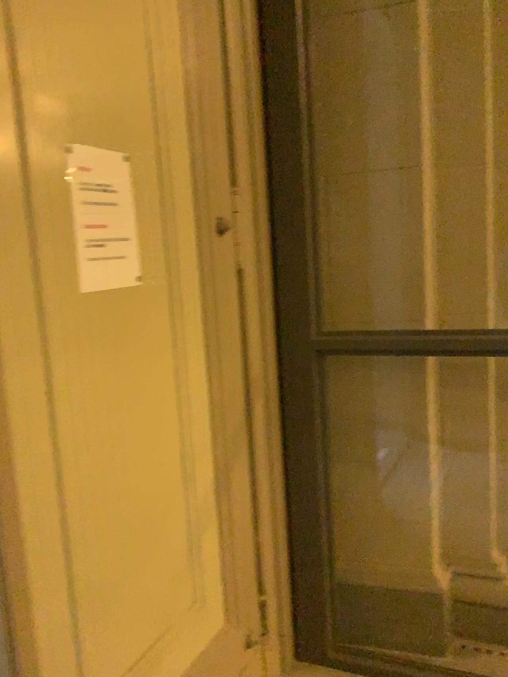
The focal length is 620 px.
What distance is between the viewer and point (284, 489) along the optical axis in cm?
215

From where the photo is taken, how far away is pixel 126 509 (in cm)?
145

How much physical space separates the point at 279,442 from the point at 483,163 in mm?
1235

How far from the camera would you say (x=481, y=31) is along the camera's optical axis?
2.19 m

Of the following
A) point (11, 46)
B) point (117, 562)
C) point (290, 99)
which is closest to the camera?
point (11, 46)

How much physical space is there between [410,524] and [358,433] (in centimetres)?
38

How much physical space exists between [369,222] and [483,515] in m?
1.15

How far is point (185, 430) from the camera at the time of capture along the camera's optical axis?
5.52ft

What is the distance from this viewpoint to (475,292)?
221 centimetres

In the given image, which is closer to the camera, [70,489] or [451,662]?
[70,489]

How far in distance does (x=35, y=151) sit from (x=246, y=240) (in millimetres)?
944

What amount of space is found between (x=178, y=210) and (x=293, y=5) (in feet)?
2.63

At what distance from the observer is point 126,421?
4.77 ft

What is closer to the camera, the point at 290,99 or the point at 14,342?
the point at 14,342

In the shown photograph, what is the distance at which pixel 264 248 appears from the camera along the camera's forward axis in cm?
201

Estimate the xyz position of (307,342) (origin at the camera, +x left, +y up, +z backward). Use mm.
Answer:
(-183, -14, -2106)

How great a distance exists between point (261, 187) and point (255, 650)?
1510 mm

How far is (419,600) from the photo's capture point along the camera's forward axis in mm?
2239

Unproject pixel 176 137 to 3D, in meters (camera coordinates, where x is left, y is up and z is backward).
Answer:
(0.20, 0.53, -1.62)

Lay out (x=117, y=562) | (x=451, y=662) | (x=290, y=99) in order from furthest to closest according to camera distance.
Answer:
1. (x=451, y=662)
2. (x=290, y=99)
3. (x=117, y=562)

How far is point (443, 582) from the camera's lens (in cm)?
228

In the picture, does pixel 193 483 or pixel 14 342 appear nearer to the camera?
pixel 14 342

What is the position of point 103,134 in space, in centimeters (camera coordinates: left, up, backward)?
(33, 45, -137)
